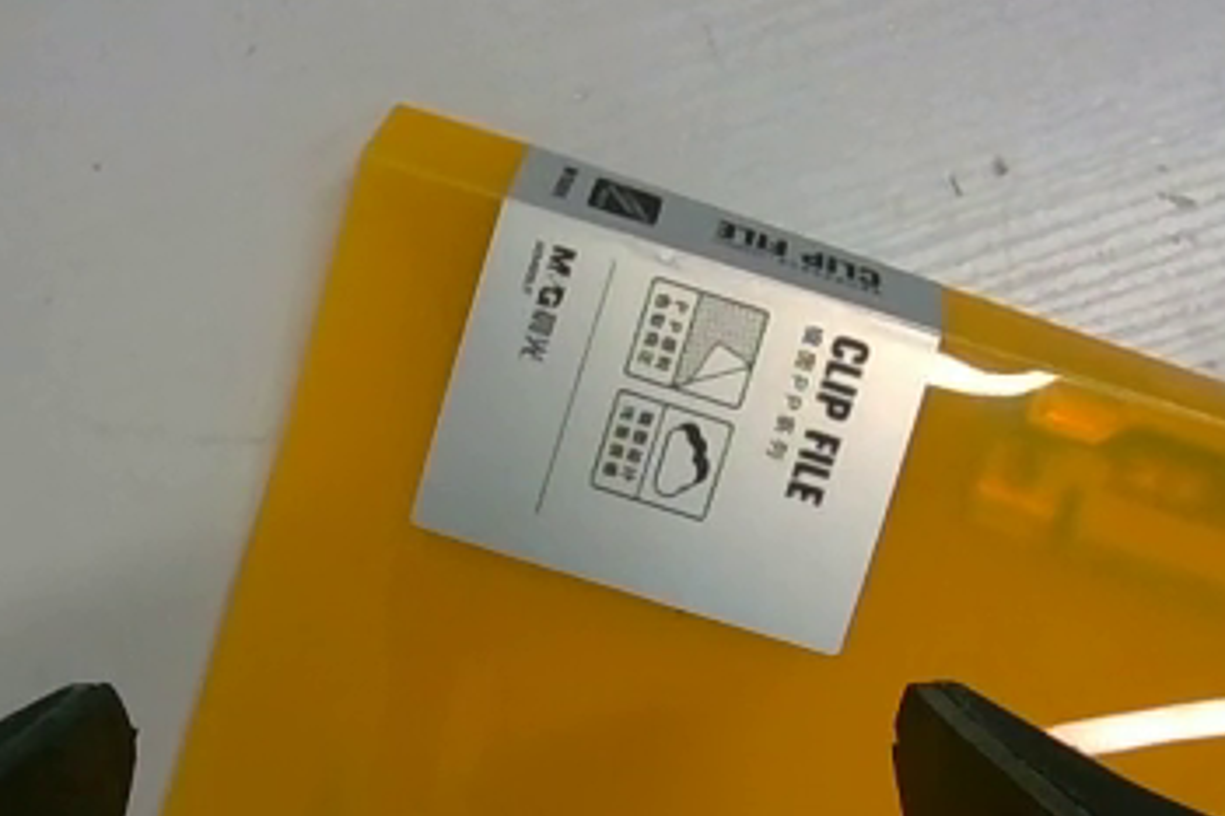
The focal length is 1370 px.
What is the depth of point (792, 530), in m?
0.209
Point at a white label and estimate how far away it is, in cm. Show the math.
Position in the image: (677, 429)
Edges: (465, 334), (898, 474)
Apparent size = sqrt((898 - 465)^2 + (474 - 334)^2) = 455 px
Physical size: about 6.9 cm
Depth = focal length * physical size / apparent size = 1370 * 6.9 / 455 = 20.8 cm
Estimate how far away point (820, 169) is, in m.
0.223
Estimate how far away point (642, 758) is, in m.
0.224
